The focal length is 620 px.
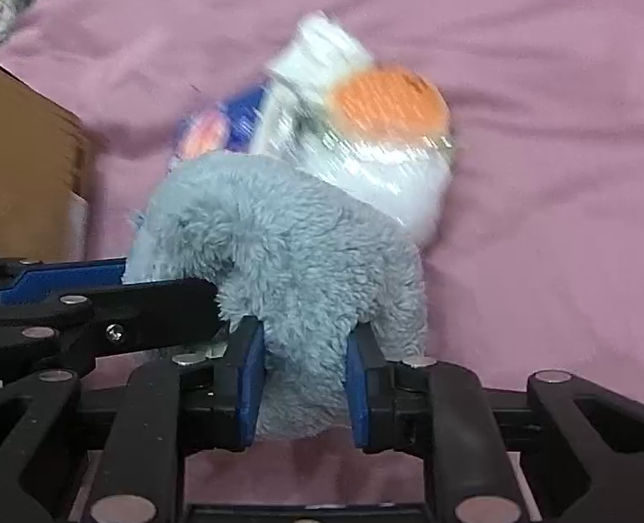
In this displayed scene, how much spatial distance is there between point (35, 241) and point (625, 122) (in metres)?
0.279

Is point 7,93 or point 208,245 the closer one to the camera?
point 208,245

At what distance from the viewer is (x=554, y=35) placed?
267 millimetres

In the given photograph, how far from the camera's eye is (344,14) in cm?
32.1

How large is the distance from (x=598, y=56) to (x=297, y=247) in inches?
7.59

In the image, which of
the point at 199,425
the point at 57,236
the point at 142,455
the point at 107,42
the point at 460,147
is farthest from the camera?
the point at 107,42

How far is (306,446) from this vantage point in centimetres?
23.9

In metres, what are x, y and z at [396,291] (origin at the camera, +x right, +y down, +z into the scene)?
(0.018, 0.007, 0.152)

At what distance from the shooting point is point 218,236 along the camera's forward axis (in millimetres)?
152

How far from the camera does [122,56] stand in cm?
37.9

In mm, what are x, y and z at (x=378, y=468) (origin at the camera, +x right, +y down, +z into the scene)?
(21, 79, 227)

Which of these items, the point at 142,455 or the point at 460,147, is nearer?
the point at 142,455

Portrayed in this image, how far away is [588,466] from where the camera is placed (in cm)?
6.5

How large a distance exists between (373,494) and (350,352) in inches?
4.57

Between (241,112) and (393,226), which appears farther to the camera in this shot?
(241,112)

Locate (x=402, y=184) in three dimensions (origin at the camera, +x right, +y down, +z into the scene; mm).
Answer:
(30, -29, 231)

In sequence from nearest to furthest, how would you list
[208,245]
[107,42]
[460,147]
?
[208,245], [460,147], [107,42]

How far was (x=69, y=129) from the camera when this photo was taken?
320 mm

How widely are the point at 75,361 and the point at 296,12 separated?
271mm

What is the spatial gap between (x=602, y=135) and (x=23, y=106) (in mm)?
281

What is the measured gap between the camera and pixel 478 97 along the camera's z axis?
26.9 cm

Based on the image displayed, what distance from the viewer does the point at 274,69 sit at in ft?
0.962

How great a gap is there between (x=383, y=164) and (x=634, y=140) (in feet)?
0.352
